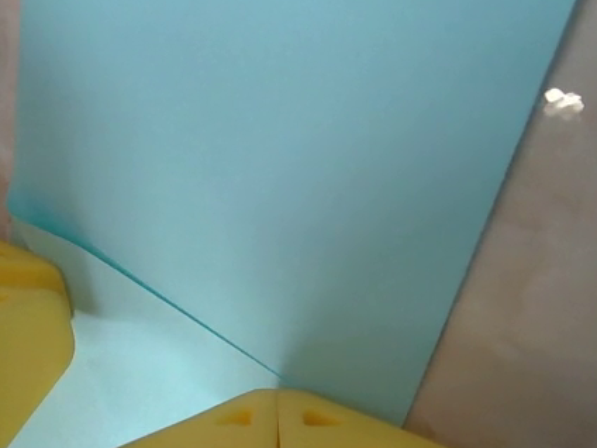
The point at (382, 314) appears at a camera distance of 79 millimetres.
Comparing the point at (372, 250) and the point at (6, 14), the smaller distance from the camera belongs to the point at (372, 250).
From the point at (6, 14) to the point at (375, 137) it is 82 millimetres.
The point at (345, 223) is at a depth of 79 millimetres.
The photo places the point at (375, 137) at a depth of 73 millimetres.
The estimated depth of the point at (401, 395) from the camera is 81 millimetres.
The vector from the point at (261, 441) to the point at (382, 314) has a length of 24 millimetres.
